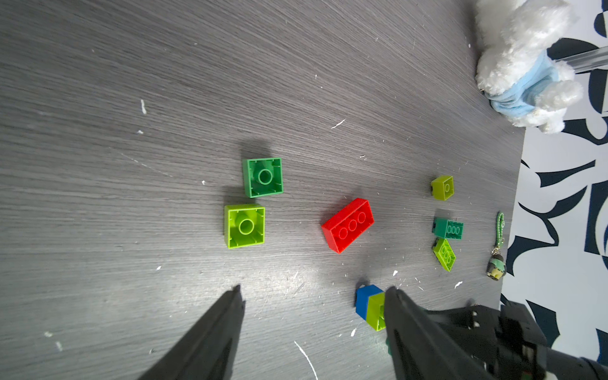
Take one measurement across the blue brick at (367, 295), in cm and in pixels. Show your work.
Real size ≈ 4.1 cm
Opposite edges: (357, 312), (373, 285)
Apparent size = √((373 − 357)² + (312 − 285)²) = 31 px
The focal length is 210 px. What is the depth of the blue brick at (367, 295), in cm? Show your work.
Depth = focal length × real size ÷ apparent size = 210 × 4.1 ÷ 31 = 27.8 cm
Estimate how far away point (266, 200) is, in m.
0.22
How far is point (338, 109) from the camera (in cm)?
25.5
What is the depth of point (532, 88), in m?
0.38
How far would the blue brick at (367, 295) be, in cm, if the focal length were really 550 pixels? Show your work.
Depth = focal length × real size ÷ apparent size = 550 × 4.1 ÷ 31 = 72.7 cm
